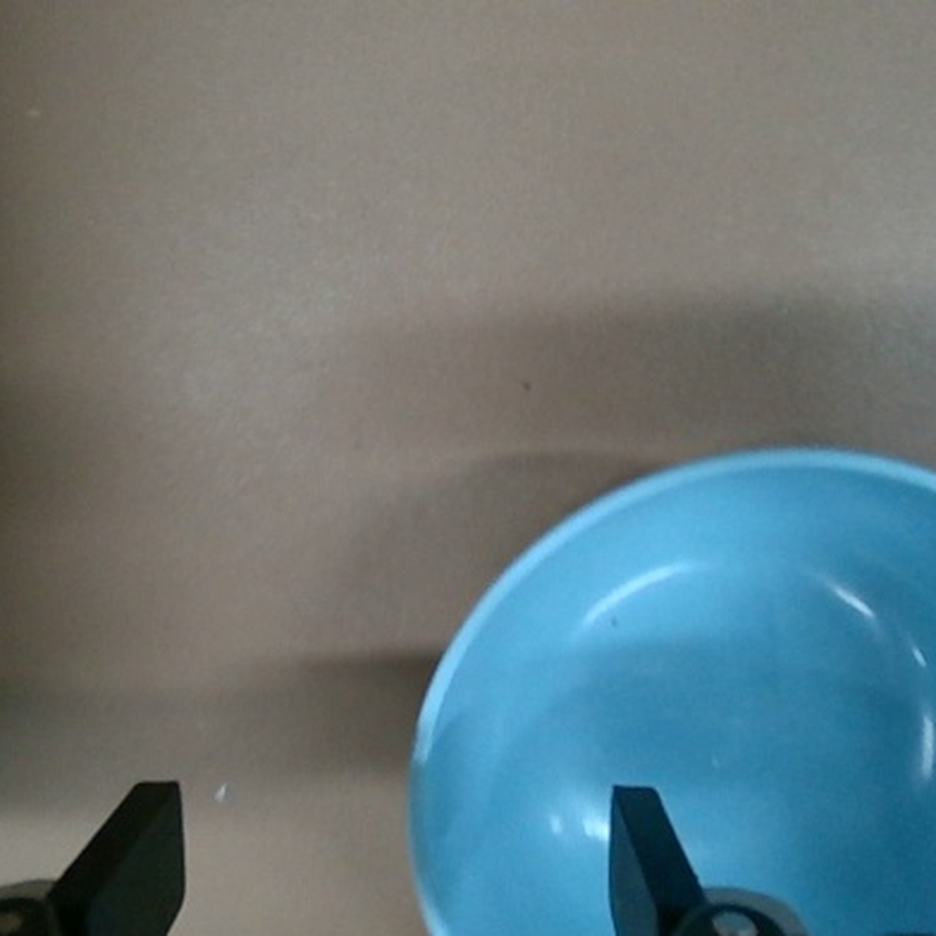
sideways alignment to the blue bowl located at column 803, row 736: right by 89 mm
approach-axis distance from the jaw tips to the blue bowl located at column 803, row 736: 44 mm
